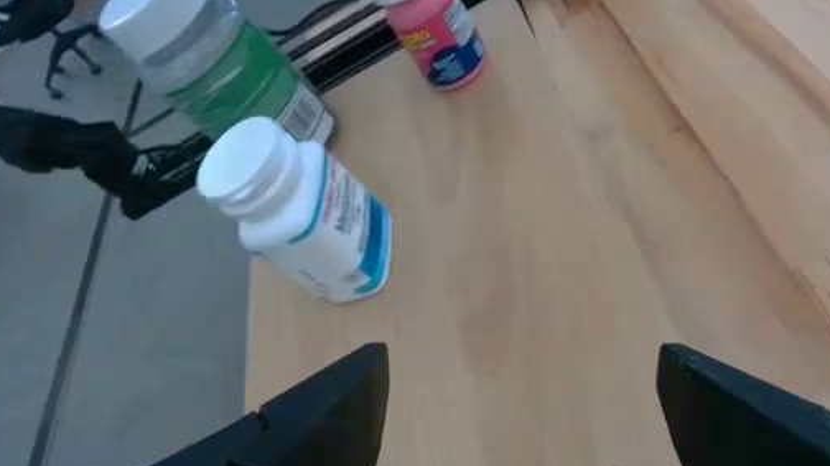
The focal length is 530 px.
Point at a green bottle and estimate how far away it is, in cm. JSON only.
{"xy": [205, 58], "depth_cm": 23.5}
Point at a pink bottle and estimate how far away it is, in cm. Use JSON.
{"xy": [428, 32], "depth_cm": 27.0}
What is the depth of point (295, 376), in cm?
24.9
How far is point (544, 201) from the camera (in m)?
0.236
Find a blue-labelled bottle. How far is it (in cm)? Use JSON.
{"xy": [298, 206], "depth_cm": 20.8}
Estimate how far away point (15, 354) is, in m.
2.112
